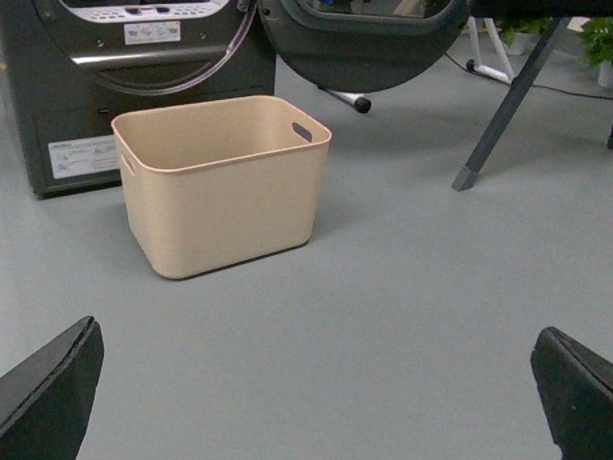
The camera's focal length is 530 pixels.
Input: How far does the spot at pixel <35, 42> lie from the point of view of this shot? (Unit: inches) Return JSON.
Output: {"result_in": 39.4}
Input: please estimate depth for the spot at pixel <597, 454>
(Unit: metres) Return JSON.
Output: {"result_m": 0.086}
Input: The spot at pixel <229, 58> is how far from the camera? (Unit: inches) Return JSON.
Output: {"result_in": 46.6}
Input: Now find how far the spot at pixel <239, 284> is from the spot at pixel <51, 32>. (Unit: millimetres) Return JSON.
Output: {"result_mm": 614}
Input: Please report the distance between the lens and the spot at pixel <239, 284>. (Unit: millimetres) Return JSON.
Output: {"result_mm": 997}
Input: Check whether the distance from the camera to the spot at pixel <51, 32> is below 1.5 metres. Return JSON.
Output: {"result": true}
